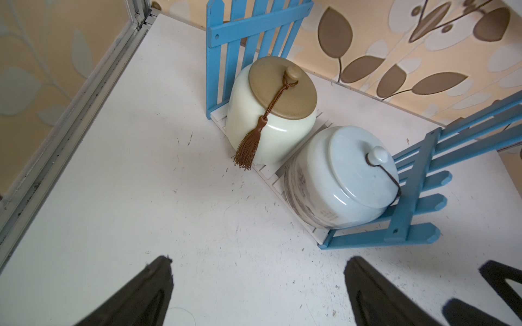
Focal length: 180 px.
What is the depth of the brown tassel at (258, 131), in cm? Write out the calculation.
Physical size: about 13.5 cm
Edge pixels: (239, 166), (287, 81)
Apparent size = sqrt((287 - 239)^2 + (166 - 81)^2) = 98 px
Distance from the camera = focal length * physical size / apparent size = 180 * 13.5 / 98 = 24.8 cm
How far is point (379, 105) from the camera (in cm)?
51.2
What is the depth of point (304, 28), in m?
0.417
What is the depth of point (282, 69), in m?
0.237
